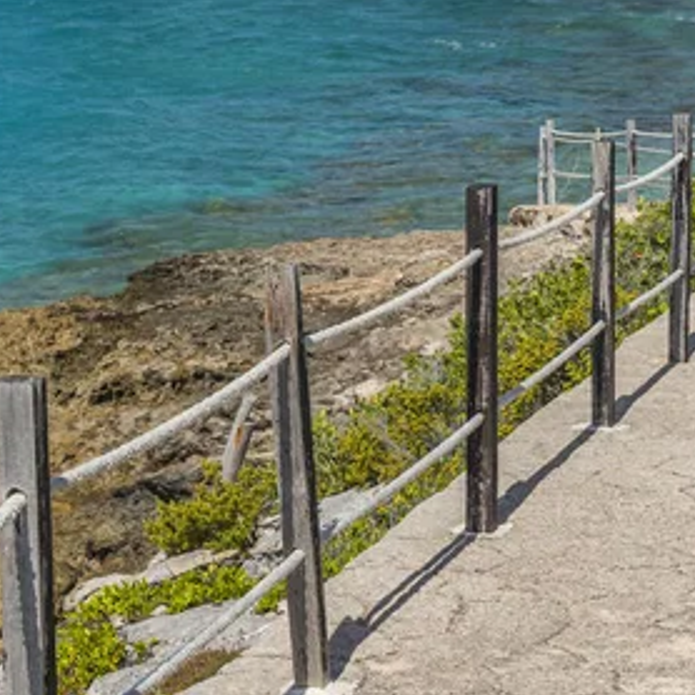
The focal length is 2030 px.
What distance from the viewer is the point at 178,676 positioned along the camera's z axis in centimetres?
713

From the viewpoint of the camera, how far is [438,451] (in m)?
7.25

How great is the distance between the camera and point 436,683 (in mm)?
6267

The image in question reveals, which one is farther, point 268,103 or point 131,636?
point 268,103

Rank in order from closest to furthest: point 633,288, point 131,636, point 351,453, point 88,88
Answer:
point 131,636, point 351,453, point 633,288, point 88,88

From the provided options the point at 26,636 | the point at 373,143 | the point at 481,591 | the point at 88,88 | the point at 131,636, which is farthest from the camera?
the point at 88,88

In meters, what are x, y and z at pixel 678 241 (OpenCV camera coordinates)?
(1.71, -0.55, 10.42)

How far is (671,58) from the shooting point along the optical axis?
1409 inches

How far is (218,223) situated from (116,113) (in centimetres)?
868

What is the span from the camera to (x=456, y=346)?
1143 centimetres

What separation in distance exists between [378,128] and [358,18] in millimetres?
12396

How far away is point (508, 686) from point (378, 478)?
372 centimetres

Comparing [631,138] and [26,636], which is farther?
[631,138]

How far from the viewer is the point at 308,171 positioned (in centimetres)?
2707

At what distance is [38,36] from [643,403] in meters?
32.7

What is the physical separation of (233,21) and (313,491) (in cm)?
3715

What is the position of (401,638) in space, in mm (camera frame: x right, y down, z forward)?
(176, 952, 6656)

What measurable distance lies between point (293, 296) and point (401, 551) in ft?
6.71

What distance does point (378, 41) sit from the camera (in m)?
38.7

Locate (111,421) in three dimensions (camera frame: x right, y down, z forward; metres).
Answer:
(-1.78, 0.55, 15.29)

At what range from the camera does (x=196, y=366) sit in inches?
630

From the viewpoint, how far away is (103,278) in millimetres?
21822

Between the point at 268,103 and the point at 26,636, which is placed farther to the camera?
the point at 268,103
